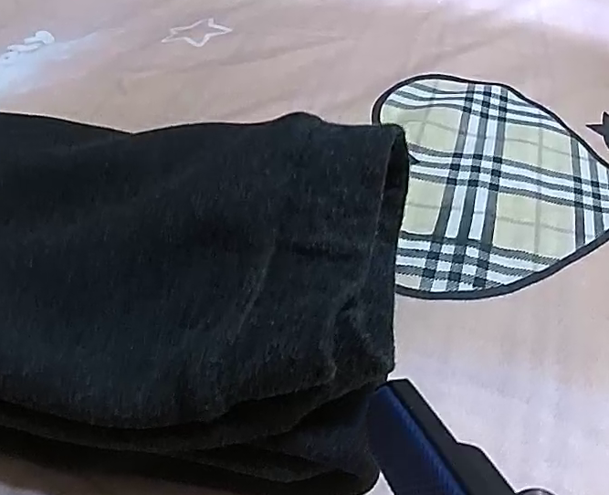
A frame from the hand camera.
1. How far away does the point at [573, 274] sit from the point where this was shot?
0.260 m.
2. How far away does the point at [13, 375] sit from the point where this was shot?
0.147 m.
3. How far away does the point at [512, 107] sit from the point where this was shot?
0.367 m.
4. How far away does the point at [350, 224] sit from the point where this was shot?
0.179 m.
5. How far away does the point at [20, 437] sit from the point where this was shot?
0.186 m.
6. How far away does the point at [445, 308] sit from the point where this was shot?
0.246 m.
